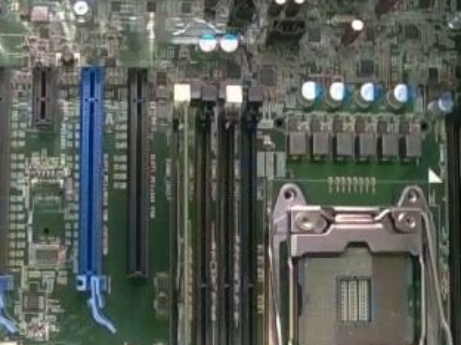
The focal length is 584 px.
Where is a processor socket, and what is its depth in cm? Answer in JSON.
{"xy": [352, 300], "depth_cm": 25.5}
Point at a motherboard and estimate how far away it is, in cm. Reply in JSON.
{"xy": [47, 86], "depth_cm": 25.0}
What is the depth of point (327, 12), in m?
0.264
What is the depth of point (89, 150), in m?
0.251
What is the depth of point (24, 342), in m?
0.251
